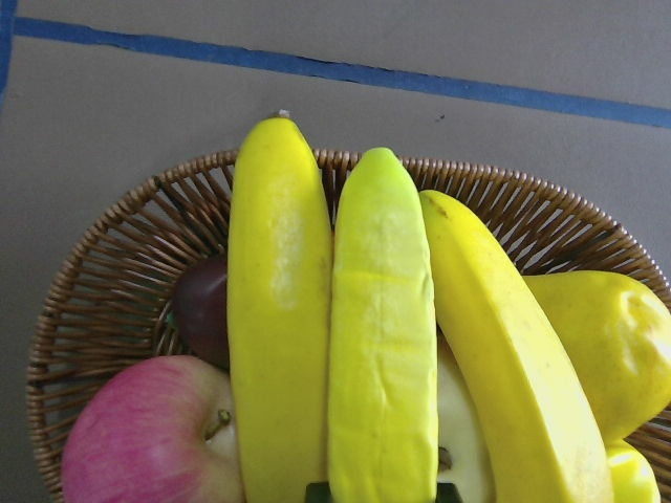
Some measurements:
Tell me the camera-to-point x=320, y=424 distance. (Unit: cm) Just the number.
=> 16
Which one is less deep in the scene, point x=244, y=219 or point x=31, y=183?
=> point x=244, y=219
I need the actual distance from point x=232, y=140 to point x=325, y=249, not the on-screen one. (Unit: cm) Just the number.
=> 13
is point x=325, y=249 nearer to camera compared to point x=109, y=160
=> yes
